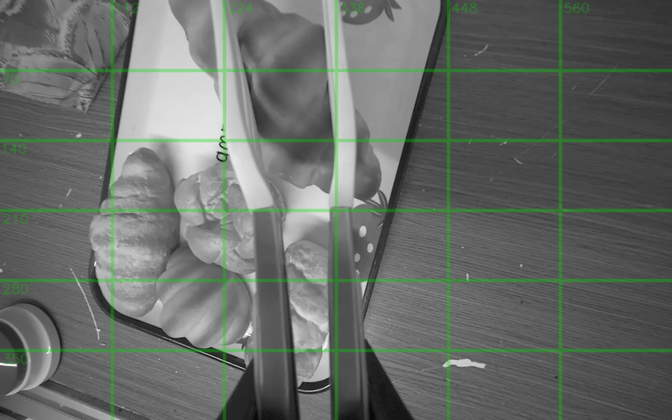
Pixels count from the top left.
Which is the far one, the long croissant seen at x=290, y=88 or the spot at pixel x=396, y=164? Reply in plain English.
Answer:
The spot at pixel x=396, y=164, it's more distant.
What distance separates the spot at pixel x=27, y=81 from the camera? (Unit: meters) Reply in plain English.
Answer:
About 0.179m from the camera.
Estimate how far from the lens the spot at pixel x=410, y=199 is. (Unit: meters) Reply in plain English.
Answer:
Its depth is about 0.222m.
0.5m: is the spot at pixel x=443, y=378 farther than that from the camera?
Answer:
no
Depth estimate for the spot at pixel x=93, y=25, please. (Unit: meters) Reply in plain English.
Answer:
Somewhere near 0.196m.
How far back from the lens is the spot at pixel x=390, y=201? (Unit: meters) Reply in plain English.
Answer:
0.209m or so.
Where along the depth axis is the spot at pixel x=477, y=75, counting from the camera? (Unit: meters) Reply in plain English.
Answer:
About 0.214m from the camera.
